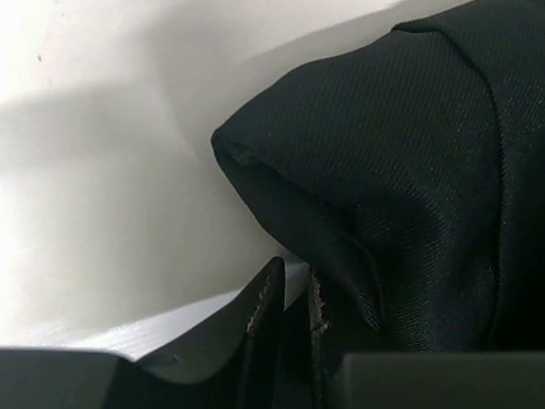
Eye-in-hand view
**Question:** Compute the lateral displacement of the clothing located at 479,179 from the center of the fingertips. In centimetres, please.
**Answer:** right: 4.5 cm

